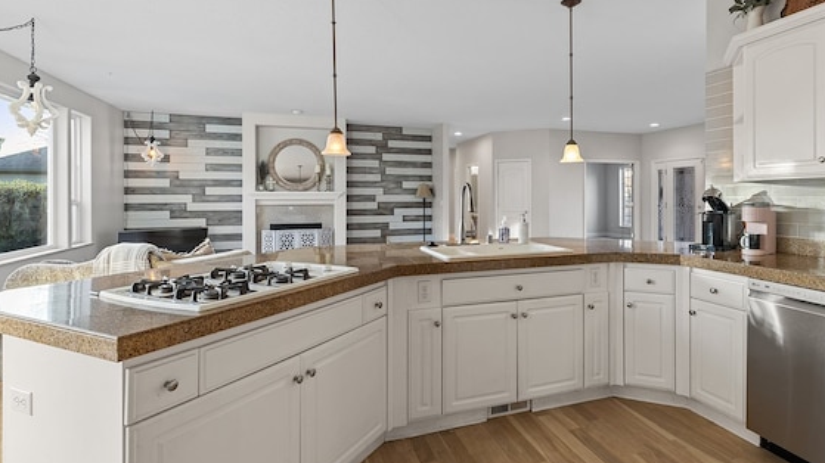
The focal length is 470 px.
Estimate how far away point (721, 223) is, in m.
2.744
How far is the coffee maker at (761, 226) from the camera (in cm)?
258.2
